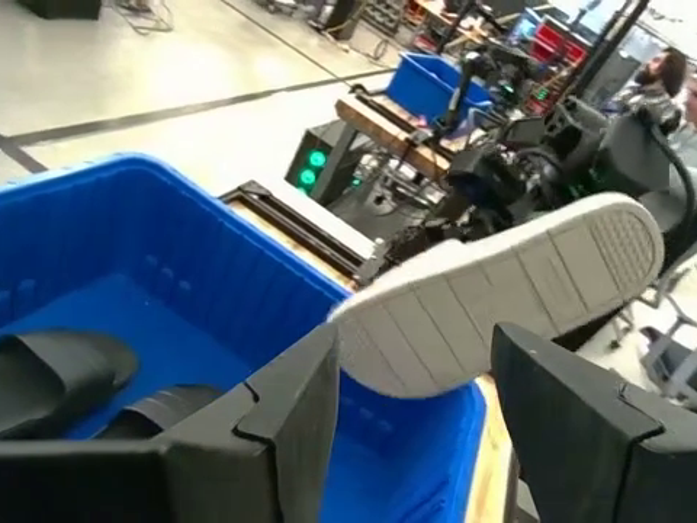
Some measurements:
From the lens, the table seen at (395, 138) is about 188 centimetres away.
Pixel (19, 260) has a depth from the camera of 54 centimetres.
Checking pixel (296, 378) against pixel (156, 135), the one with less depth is pixel (296, 378).
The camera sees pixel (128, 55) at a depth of 325 centimetres.
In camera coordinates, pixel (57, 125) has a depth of 237 centimetres.
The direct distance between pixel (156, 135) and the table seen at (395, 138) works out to 150 centimetres.
